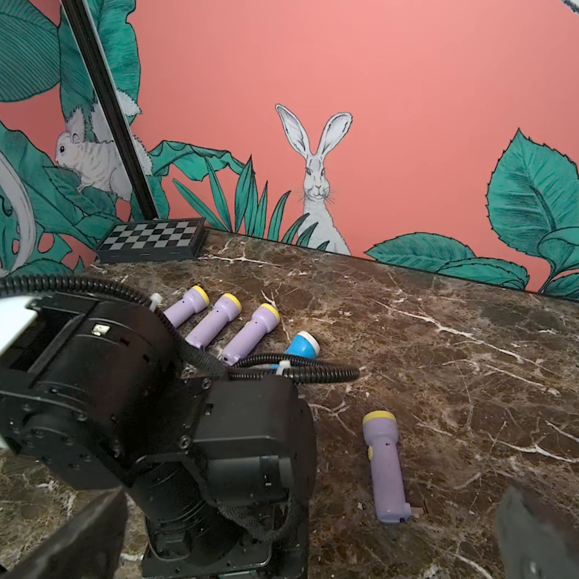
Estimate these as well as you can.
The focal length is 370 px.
L/R offset to the lilac flashlight seen at (380, 424) from the tips? I need it in inches. Right by 3.5 inches
Forward distance along the tool axis, fingertips to the lilac flashlight seen at (380, 424)? I need it in inches. 12.1 inches
